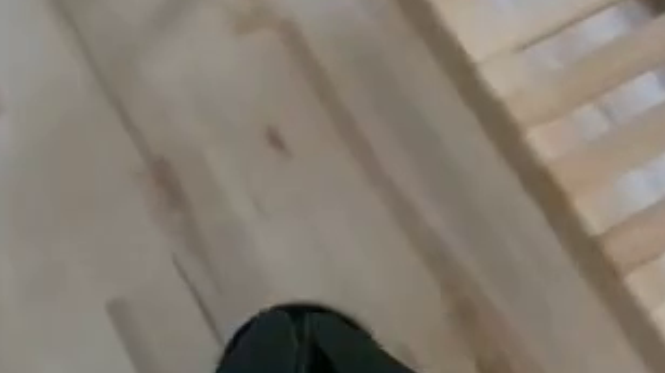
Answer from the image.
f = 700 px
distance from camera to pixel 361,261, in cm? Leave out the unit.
39.0
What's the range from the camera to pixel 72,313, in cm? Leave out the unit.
35.4
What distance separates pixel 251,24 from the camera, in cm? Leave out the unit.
43.4
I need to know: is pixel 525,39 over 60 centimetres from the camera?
No.
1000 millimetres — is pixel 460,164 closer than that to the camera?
Yes.
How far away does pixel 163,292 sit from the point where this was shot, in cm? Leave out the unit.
36.6
